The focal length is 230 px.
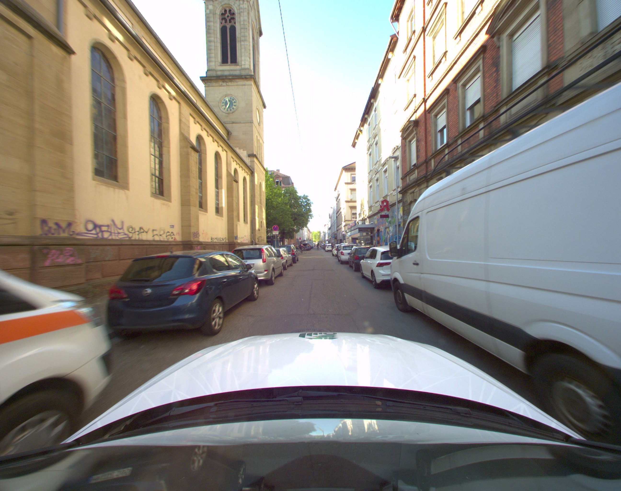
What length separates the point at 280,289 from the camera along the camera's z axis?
314 inches

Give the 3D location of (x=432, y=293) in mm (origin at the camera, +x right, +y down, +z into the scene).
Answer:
(1882, 779, 3715)

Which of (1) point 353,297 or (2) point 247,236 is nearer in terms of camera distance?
(1) point 353,297

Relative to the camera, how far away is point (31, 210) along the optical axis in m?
5.09

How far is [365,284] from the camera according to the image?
345 inches

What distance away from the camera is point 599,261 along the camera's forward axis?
154 centimetres

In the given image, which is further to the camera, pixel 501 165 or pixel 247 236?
pixel 247 236

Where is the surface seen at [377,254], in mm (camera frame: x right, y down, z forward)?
(2220, 361, 8255)

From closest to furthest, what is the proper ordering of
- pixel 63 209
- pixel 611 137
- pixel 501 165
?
pixel 611 137
pixel 501 165
pixel 63 209

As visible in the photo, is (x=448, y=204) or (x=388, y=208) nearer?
(x=448, y=204)

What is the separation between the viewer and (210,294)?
3902 millimetres

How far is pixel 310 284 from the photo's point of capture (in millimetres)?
8607

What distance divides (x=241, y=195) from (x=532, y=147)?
68.6ft

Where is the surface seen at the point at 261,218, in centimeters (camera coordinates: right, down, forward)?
(-599, -281, 2593)

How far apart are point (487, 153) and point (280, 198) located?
1252 inches

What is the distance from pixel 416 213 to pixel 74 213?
814 cm

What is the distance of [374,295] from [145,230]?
29.1 feet

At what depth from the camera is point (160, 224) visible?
9.99 m

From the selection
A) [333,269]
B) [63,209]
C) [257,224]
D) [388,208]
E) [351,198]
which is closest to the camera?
[63,209]

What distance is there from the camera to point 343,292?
23.9ft

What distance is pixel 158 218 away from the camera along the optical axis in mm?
9847

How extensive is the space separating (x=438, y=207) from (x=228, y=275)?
398 cm

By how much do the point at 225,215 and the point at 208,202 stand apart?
2.58 meters
